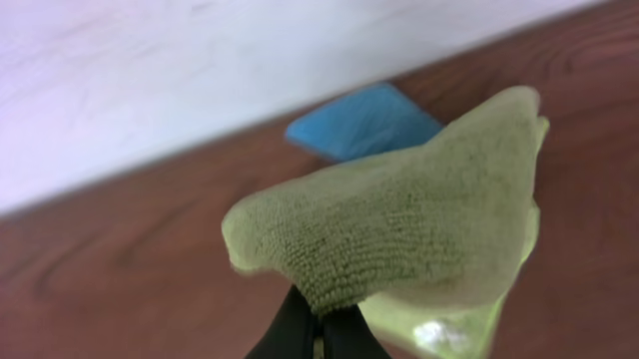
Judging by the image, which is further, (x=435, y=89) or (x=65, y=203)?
(x=65, y=203)

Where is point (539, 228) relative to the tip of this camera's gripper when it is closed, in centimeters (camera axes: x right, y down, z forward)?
(18.6, 0.8, 17.3)

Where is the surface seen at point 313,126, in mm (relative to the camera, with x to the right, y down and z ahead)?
(-4, -53, 332)

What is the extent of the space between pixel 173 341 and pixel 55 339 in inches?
5.52

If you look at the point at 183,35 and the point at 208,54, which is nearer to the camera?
the point at 183,35

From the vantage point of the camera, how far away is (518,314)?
25.1 cm

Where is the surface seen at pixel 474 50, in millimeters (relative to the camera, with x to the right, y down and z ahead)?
(167, -135, 340)

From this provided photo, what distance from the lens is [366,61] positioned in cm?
34.3

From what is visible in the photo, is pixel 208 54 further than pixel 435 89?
No

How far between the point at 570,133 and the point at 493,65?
0.097 m

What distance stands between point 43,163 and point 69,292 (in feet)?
0.497

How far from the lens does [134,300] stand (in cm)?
33.0

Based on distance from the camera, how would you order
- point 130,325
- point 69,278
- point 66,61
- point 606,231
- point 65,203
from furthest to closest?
point 65,203 > point 69,278 > point 130,325 > point 66,61 > point 606,231

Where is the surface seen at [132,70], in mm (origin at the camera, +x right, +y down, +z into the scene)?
(-170, -100, 297)

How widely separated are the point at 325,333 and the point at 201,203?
0.314 metres

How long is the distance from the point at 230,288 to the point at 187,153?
0.547ft

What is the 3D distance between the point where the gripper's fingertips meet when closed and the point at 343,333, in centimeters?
3.5

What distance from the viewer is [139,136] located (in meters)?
0.367

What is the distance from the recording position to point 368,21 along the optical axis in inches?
12.03

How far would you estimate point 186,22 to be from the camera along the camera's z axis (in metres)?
0.270

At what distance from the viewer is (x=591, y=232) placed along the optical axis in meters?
0.258

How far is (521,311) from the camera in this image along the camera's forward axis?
25.1cm

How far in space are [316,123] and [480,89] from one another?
0.552ft

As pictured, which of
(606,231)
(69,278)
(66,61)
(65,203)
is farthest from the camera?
(65,203)

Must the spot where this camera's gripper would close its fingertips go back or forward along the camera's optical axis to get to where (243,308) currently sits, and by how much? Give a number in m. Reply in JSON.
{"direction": "forward", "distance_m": 0.207}

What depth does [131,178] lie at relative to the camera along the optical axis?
38.6cm

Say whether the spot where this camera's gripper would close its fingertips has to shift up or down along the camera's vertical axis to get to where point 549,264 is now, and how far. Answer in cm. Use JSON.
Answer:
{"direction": "down", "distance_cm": 3.5}
